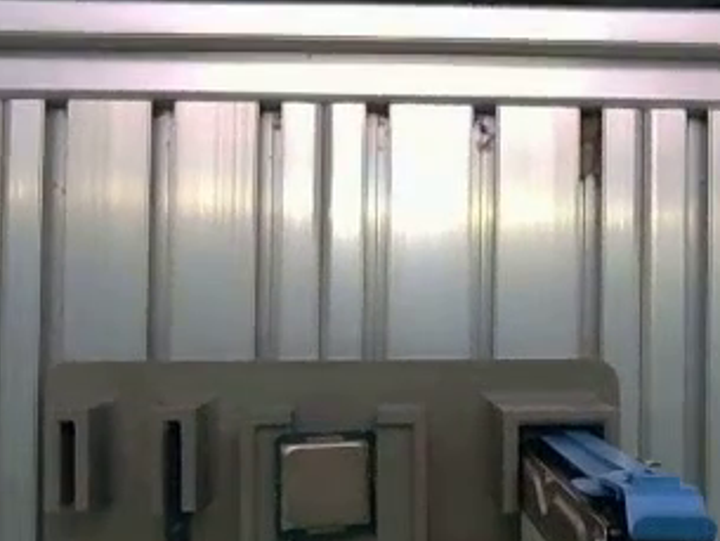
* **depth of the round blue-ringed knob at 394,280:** not in frame
* **camera depth of point 140,86:** 354 millimeters
* **depth of the chip at 326,483:** 326 millimeters
